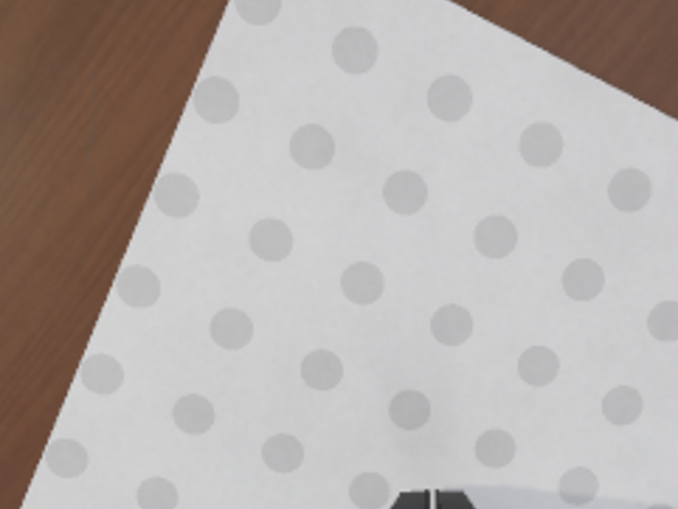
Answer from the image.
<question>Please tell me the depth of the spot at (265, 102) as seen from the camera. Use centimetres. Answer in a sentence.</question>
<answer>From the lens, the spot at (265, 102) is about 15.5 centimetres away.</answer>
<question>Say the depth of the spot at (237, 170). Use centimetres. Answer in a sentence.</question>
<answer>The distance from the camera to the spot at (237, 170) comes out to 15.7 centimetres.</answer>
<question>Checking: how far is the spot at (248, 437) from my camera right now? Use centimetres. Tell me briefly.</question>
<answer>The spot at (248, 437) sits 16.3 centimetres from the camera.</answer>
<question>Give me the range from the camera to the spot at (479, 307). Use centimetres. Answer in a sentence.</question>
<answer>From the lens, the spot at (479, 307) is about 15.3 centimetres away.</answer>
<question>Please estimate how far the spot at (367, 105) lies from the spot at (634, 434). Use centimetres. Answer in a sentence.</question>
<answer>The distance separating the spot at (367, 105) and the spot at (634, 434) is roughly 10.1 centimetres.</answer>
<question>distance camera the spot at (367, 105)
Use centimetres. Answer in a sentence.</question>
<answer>From the viewpoint of this photo, the spot at (367, 105) is 15.2 centimetres away.</answer>
